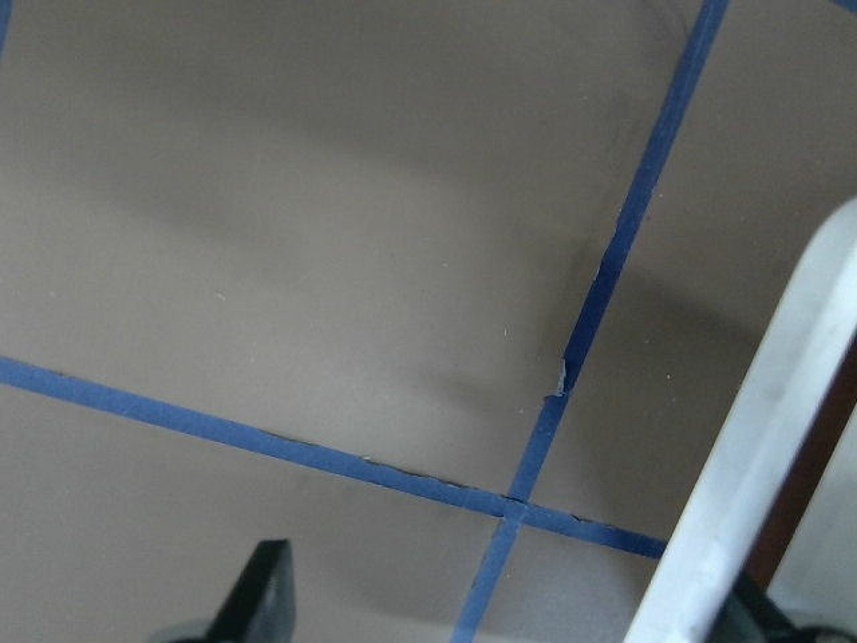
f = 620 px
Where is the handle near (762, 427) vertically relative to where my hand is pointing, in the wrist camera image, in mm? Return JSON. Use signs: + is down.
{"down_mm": -35}
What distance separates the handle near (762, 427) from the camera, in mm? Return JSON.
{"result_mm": 146}
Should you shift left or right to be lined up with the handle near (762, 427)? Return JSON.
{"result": "right"}
